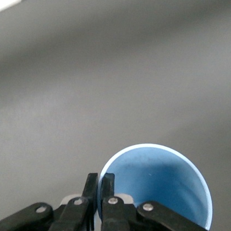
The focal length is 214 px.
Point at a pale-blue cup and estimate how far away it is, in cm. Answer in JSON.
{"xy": [157, 186], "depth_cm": 19.1}
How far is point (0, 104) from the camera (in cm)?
48.1
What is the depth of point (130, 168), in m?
0.180
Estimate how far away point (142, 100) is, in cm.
46.8
